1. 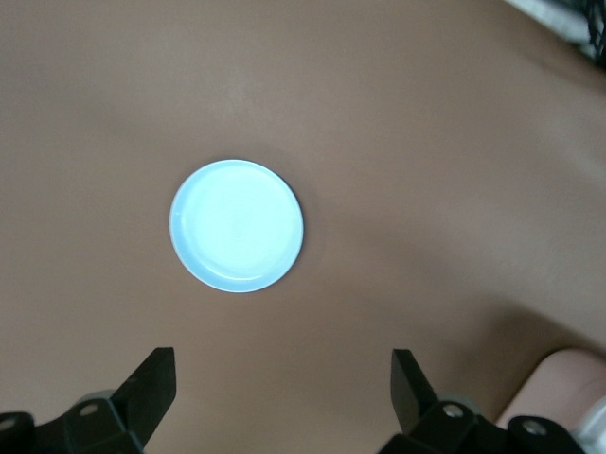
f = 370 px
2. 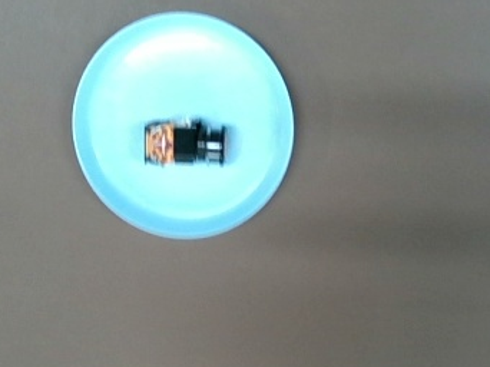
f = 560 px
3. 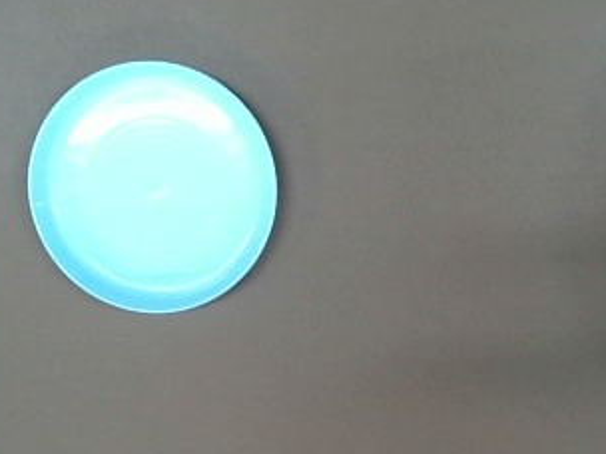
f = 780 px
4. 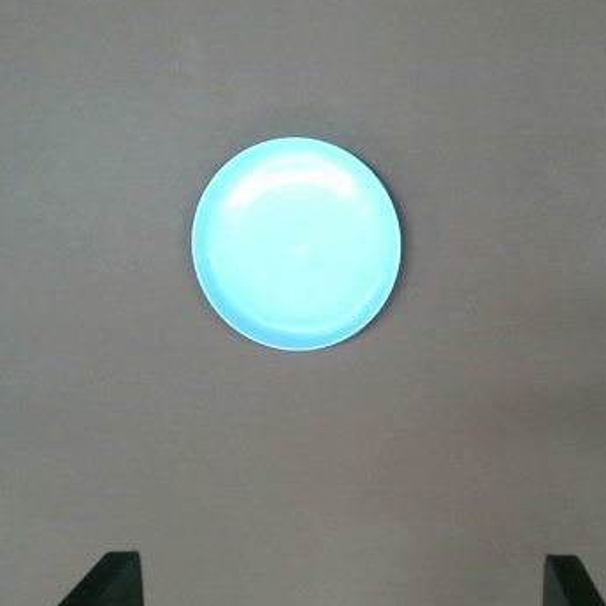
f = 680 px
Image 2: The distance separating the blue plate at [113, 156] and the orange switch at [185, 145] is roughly 7.0 cm.
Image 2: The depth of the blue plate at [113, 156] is 48.3 cm.
